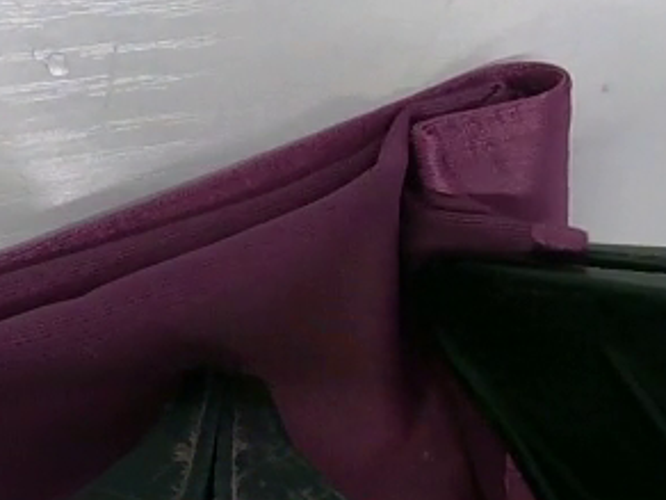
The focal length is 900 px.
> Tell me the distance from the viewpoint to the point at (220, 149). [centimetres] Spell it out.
Fourteen centimetres.
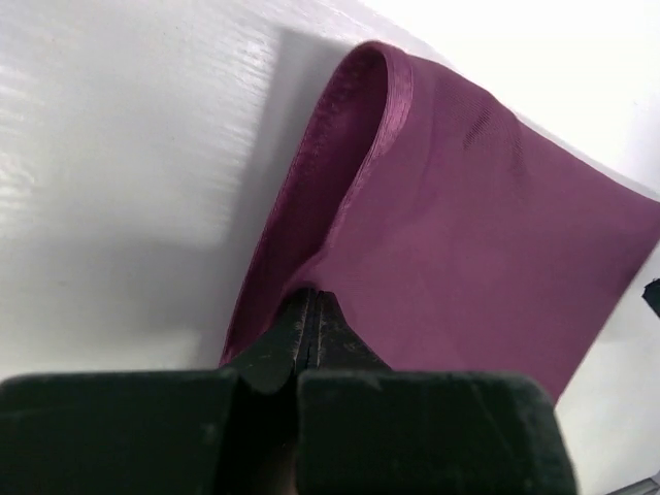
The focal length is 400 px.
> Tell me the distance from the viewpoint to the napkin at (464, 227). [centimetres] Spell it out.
Seventeen centimetres.
